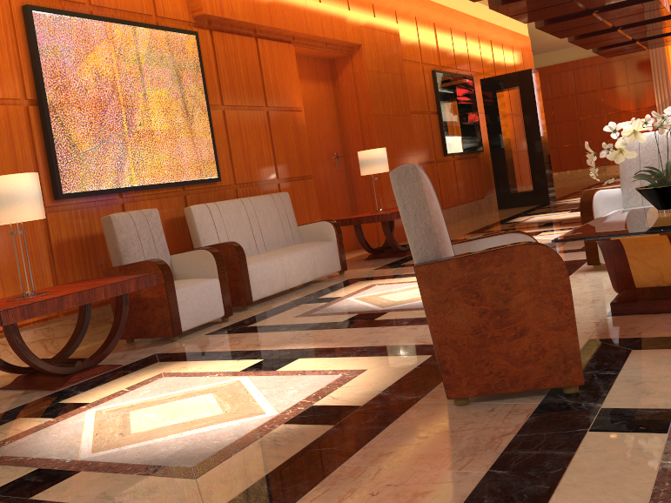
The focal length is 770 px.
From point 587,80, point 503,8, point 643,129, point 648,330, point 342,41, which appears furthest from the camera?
point 587,80

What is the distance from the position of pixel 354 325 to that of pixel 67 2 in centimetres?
348

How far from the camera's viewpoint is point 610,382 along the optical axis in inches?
120

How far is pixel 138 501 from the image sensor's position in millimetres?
2544

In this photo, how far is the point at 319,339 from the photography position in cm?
477

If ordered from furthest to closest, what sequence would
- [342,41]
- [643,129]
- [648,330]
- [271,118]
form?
[643,129], [342,41], [271,118], [648,330]

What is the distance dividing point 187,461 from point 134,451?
1.11ft

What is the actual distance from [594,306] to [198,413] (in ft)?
7.83

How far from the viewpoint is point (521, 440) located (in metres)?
2.57

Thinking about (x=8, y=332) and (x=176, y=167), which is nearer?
(x=8, y=332)

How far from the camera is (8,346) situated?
536 cm

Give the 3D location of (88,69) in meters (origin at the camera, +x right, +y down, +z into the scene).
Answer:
(-1.97, -1.45, 6.08)

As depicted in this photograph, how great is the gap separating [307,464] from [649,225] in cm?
220

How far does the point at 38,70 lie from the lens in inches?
222

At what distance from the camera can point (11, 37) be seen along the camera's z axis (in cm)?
556

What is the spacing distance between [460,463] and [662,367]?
116 centimetres

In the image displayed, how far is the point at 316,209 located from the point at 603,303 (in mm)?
4936

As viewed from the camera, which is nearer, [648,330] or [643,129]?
[648,330]

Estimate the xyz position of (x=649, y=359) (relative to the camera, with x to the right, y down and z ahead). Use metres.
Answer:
(1.32, 0.45, 3.27)

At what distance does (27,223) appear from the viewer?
5523mm

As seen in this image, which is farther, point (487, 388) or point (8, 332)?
point (8, 332)

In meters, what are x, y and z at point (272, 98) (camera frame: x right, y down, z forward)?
(-0.69, -1.69, 8.48)

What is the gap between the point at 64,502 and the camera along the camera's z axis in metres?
2.64
